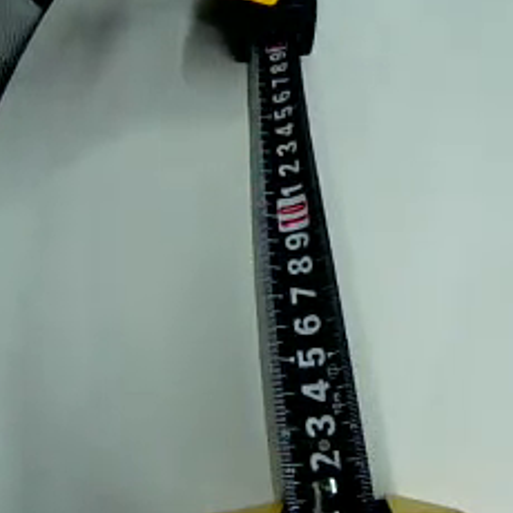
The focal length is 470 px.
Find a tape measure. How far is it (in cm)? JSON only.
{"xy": [311, 391], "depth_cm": 12.5}
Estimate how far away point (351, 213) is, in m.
0.17
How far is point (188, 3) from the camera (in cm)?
24.2
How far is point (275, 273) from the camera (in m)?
0.14
